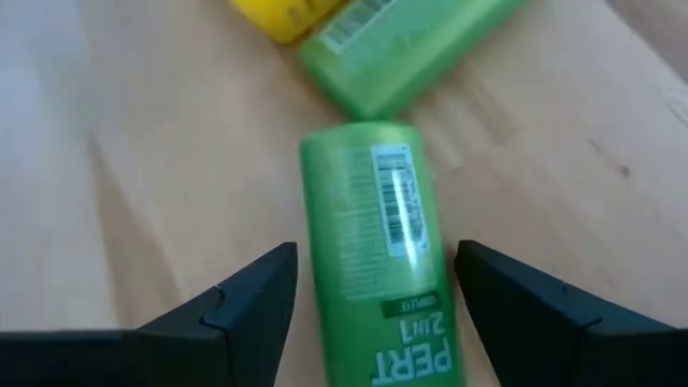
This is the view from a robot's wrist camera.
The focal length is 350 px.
- What's the z-distance of the yellow tray at (282, 16) from the camera? Roughly is fine. Reply in plain English.
- Somewhere near 5 inches.
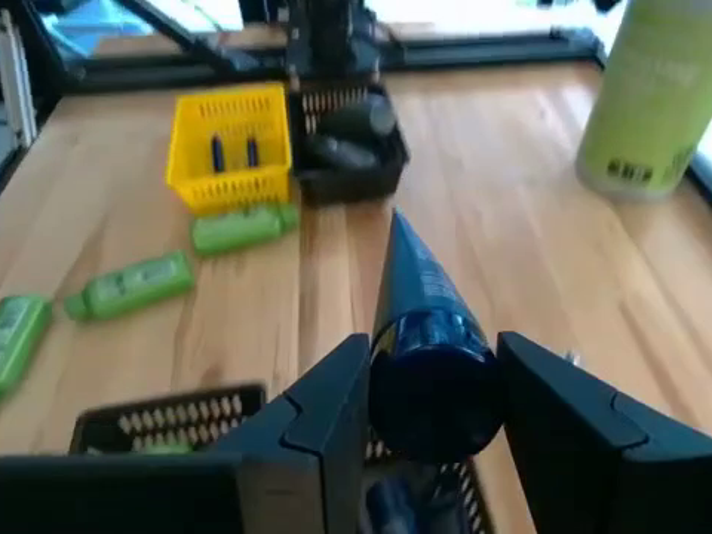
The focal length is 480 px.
- What's the z-distance of point (227, 181) from the camera? Roughly is fine. Reply in plain English.
- Somewhere near 18 inches.
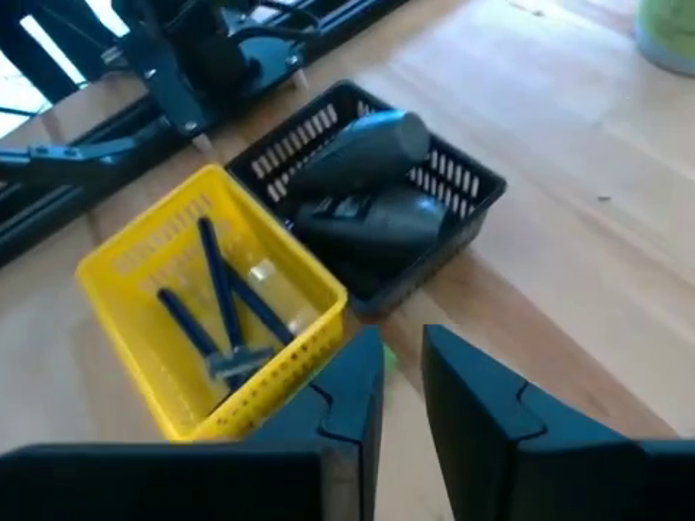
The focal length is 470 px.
- What's the z-distance of the yellow tray at (203, 313) from the camera? Roughly is fine. Reply in plain English.
- Somewhere near 13 inches.
